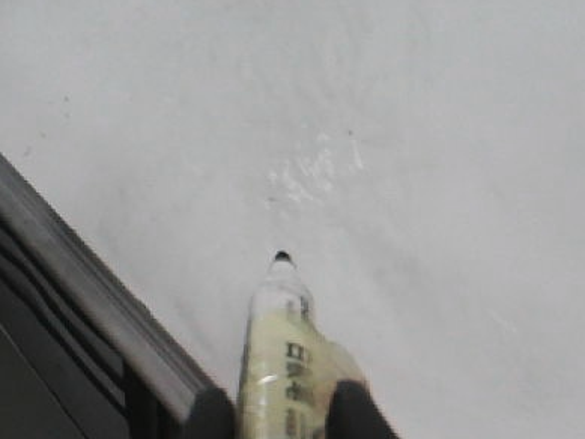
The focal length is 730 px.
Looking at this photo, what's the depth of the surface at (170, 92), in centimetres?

Roughly 29.6 cm.

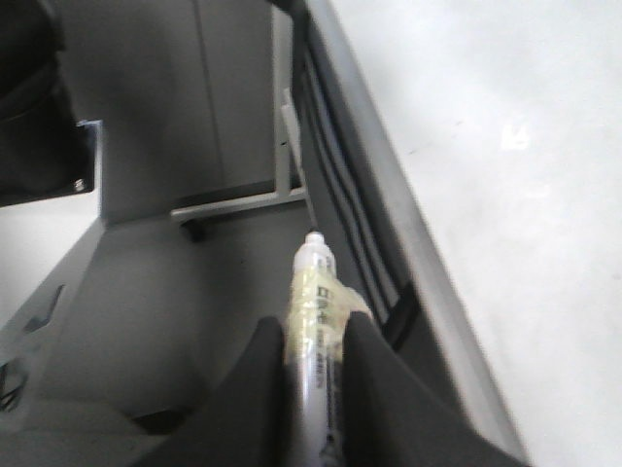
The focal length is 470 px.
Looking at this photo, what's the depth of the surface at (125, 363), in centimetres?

Roughly 114.6 cm.

